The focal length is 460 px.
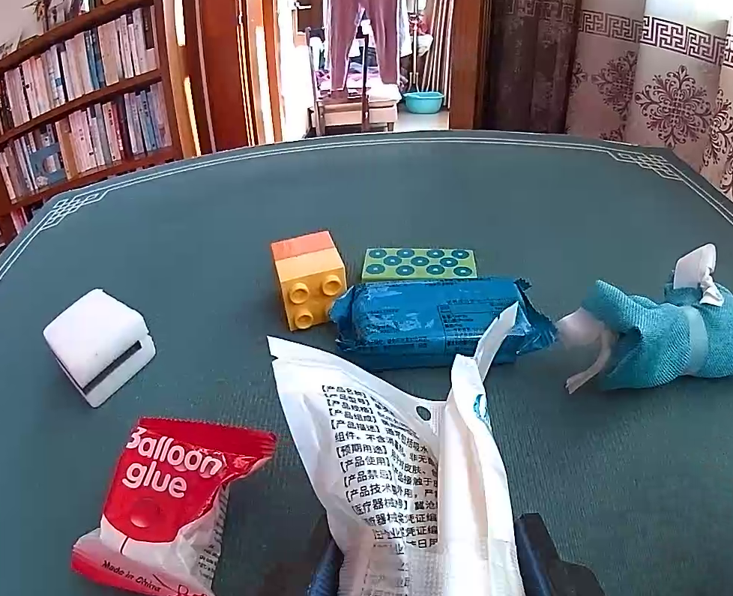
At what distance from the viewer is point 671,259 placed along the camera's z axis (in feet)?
0.914

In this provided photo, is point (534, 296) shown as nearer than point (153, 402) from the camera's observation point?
No

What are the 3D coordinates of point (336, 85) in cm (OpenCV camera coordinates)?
(-22.6, -136.9, 274.3)

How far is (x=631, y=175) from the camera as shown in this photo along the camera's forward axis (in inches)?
15.87

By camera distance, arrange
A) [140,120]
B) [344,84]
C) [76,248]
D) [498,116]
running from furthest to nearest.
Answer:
[344,84] → [140,120] → [498,116] → [76,248]

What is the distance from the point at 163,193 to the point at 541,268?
35.2cm

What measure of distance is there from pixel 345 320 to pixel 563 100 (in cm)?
87.5

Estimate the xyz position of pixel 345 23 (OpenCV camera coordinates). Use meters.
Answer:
(-0.181, -1.650, 2.406)

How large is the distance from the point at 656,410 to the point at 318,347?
0.535 ft

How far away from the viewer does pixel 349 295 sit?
0.223 meters

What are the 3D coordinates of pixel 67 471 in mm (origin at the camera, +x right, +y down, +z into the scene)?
(-144, 70, 173)

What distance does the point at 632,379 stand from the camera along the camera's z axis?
0.555 feet

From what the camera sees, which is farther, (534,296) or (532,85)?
(532,85)

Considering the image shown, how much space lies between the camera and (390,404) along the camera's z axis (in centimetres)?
10.9

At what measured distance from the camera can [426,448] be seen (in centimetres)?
10.0

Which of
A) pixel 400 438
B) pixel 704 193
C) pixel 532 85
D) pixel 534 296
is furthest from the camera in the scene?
pixel 532 85

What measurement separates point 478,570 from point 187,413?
0.159m

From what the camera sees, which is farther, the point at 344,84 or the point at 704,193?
the point at 344,84

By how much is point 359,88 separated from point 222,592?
3.276 metres

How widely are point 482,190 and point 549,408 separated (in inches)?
8.76

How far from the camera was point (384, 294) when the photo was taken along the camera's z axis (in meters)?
0.215

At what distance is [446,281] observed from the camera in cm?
22.2

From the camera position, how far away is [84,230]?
1.263 feet
